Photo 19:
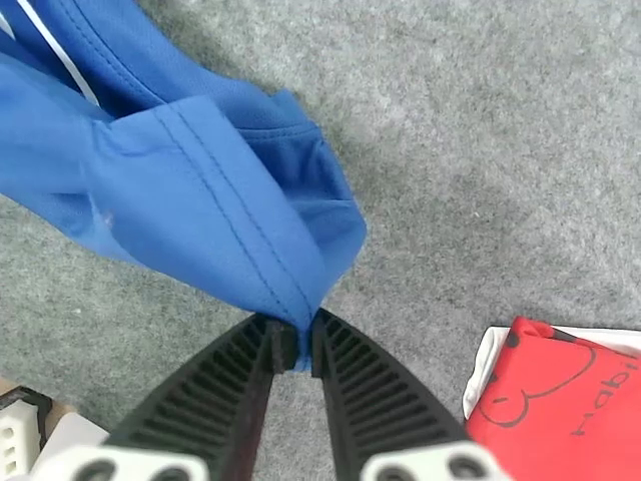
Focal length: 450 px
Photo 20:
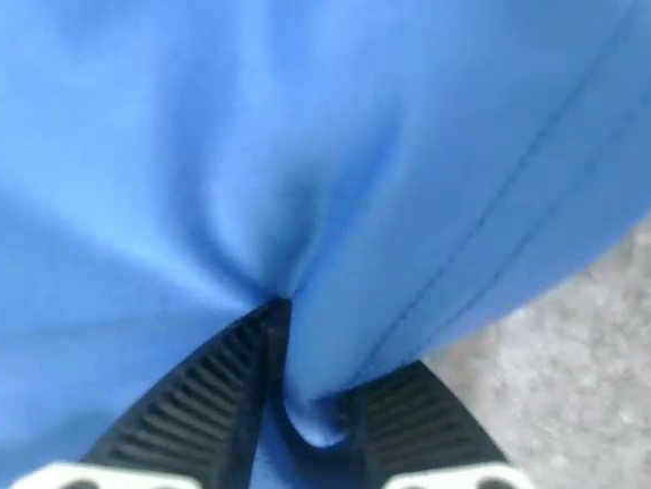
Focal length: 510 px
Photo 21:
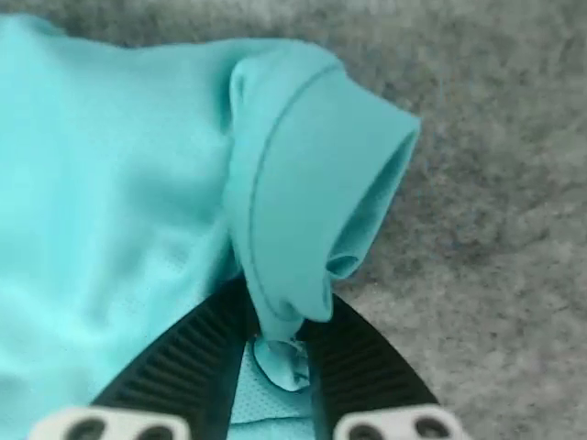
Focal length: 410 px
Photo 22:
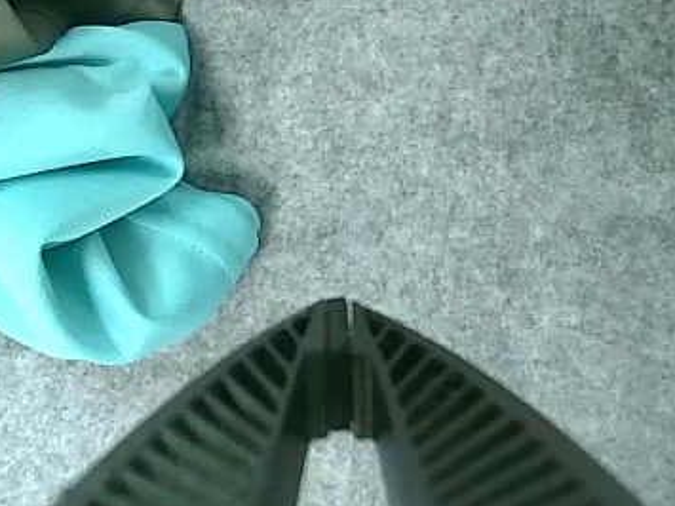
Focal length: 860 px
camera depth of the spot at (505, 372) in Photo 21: 128 millimetres
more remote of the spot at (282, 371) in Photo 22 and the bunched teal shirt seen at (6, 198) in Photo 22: The bunched teal shirt seen at (6, 198) in Photo 22
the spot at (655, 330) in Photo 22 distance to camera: 263 millimetres
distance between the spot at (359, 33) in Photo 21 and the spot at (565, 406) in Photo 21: 132 millimetres
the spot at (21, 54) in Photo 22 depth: 237 millimetres
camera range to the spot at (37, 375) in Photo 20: 140 millimetres
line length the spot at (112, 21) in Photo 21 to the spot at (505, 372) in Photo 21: 142 millimetres
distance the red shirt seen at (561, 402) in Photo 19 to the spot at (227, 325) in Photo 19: 189 millimetres
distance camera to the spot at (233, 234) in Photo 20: 121 millimetres
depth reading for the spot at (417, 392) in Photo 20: 99 millimetres
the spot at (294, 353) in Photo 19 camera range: 130 millimetres
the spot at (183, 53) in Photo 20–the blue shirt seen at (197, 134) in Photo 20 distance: 16 millimetres
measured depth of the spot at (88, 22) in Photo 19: 172 millimetres
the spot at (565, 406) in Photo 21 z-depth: 134 millimetres
